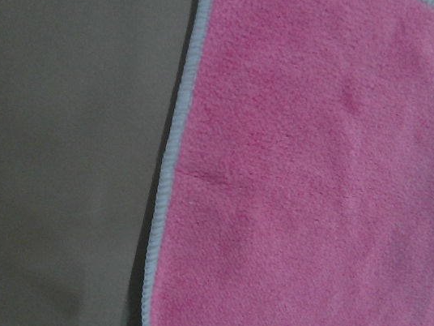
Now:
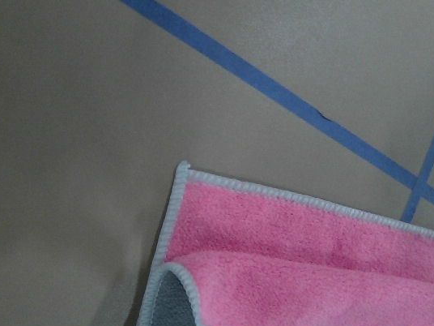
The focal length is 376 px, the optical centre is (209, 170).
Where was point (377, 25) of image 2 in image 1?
out of view
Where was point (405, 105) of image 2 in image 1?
out of view
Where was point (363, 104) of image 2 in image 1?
out of view
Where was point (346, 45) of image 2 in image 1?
out of view
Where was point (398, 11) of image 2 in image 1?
out of view
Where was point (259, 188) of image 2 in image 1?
out of view
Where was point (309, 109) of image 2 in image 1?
out of view
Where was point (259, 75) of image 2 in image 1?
out of view
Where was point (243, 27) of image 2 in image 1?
out of view
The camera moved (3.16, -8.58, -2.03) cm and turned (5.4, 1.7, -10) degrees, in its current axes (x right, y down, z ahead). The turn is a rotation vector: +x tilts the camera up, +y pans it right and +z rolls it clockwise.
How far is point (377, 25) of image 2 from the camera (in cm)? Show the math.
Same point in image 1: out of view, so can't triangulate
Estimated depth ~ 24.0 cm
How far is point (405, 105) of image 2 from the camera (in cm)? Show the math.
Same point in image 1: out of view, so can't triangulate
Estimated depth ~ 25.5 cm
